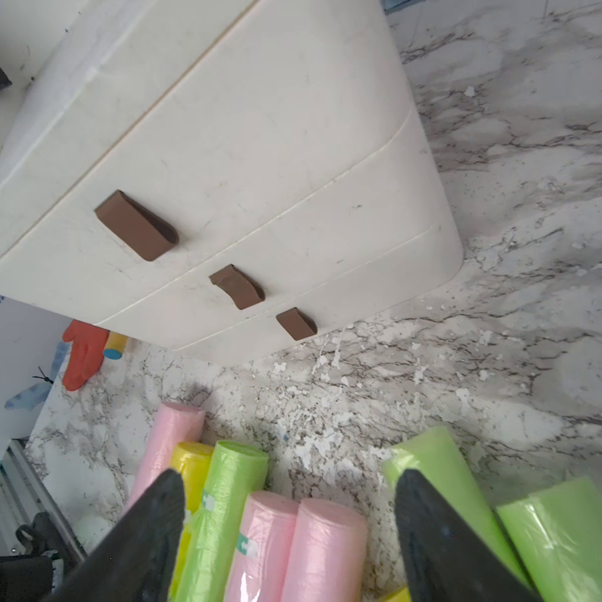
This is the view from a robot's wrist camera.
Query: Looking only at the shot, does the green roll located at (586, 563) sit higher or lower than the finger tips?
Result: In the shot, the green roll located at (586, 563) appears lower than the finger tips.
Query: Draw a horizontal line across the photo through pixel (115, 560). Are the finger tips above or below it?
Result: In the photo, the finger tips are above pixel (115, 560).
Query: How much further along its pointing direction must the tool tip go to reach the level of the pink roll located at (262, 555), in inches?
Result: 3.0in ahead.
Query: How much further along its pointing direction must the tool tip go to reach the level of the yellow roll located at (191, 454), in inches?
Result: 6.0in ahead.
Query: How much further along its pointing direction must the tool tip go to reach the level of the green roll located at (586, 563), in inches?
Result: 1.0in ahead.
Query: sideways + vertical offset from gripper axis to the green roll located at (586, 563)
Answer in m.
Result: The alignment correction needed for the green roll located at (586, 563) in the gripper frame is 0.139m to the right and 0.082m down.
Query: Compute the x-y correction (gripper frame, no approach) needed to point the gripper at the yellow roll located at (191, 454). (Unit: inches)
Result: Move the gripper 3.2in to the left and 6.5in down.
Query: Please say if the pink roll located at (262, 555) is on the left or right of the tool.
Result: Left, that's it.
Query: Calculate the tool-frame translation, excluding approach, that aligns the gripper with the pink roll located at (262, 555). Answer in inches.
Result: To line the gripper up with the pink roll located at (262, 555) in its own frame, it should move 0.5in to the left and 6.7in down.
